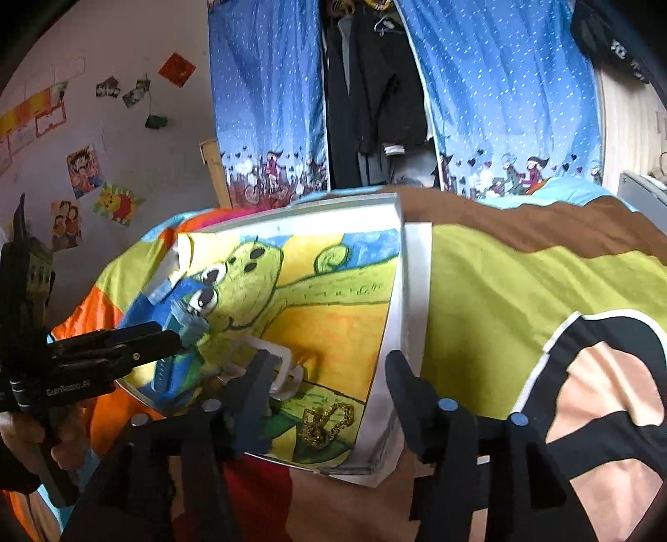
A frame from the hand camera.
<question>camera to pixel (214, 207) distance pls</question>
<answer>Somewhere near 2.26 m.</answer>
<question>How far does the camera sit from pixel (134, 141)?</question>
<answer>About 1.36 m from the camera.</answer>
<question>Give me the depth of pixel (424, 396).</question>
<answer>The depth is 0.08 m.</answer>
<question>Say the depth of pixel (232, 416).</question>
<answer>About 0.07 m from the camera.</answer>
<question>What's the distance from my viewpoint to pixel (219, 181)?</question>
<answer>Around 1.52 m.</answer>
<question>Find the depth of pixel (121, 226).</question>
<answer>I'd say 1.51 m.</answer>
